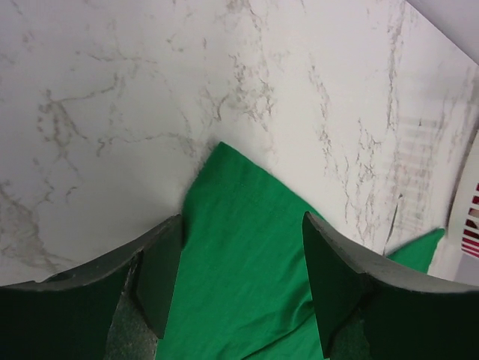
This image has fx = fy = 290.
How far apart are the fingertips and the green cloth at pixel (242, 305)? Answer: That's about 0.086 m.
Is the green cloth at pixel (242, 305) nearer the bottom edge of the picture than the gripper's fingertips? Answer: Yes.
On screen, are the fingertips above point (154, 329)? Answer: Yes.
